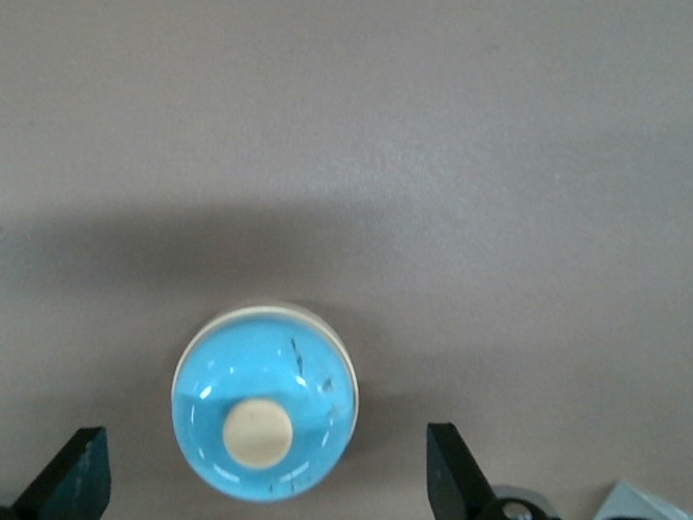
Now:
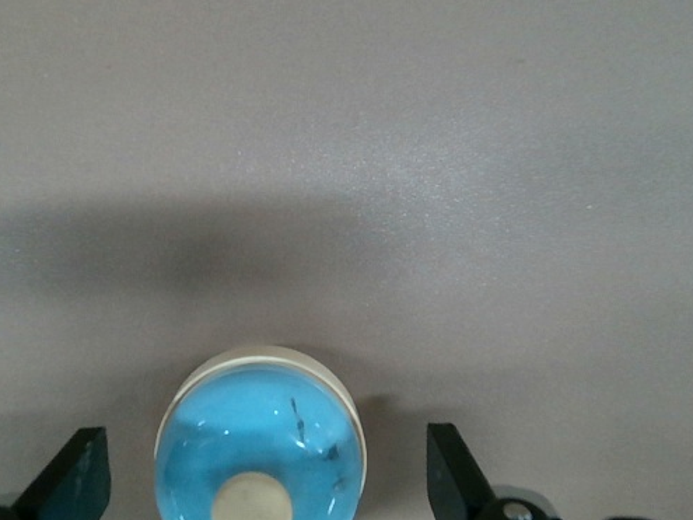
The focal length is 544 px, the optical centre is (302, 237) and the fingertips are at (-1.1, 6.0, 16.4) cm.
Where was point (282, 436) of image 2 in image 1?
[283, 372]
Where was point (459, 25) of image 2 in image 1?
[440, 15]
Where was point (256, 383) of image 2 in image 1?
[260, 329]
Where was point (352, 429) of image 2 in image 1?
[344, 368]
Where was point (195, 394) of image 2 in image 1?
[205, 341]
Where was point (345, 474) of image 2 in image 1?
[337, 403]
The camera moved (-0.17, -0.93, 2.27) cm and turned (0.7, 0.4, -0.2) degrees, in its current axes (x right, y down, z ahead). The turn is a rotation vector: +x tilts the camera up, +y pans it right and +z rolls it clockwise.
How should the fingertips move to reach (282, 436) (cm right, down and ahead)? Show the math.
In image 1: (283, 372)
Lens distortion: small
Without the rotation = (283, 372) rotated by (-0.7, -0.4, 0.2) degrees = (279, 379)
Shift in y = 379 - 436 = -57 px
Pixels from centre = 379 - 237 = 142 px
Depth = (focal length * move down - pixels from centre * move ahead) / shift = (544 * (-0.93) - 142 * 2.27) / (-57) = (-505.92 - 322.34) / (-57) = -828.26 / (-57) = 14.5 cm
Right of the camera = (x - centre x) * depth / focal length = (282 - 302) * 14.5 / 544 = -0.5 cm
Down from the camera = (y - centre y) * depth / focal length = (436 - 237) * 14.5 / 544 = 5.3 cm
From the fingertips = (right, down, depth) - fingertips = (-0.5, 5.3, 14.5) - (-1.1, 6.0, 16.4) = (0.6, -0.7, -1.9) cm
Would closing now pinch that exact spot? yes
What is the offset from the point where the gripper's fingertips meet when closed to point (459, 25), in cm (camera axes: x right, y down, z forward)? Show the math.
In image 1: (440, 15)
Lens distortion: small
Without the rotation = (440, 15) rotated by (-0.7, -0.4, 0.2) degrees = (436, 24)
Shift in x = 436 - 459 = -23 px
Pixels from centre = 436 - 302 = 134 px
Depth = (focal length * move right - pixels from centre * move ahead) / shift = (544 * (-0.17) - 134 * 2.27) / (-23) = (-92.48 - 304.18) / (-23) = -396.66 / (-23) = 17.2 cm
Right of the camera = (x - centre x) * depth / focal length = (459 - 302) * 17.2 / 544 = 5.0 cm
Down from the camera = (y - centre y) * depth / focal length = (25 - 237) * 17.2 / 544 = -6.7 cm
From the fingertips = (right, down, depth) - fingertips = (5.0, -6.7, 17.2) - (-1.1, 6.0, 16.4) = (6.1, -12.7, 0.8) cm
Would closing now pinch that exact spot? no
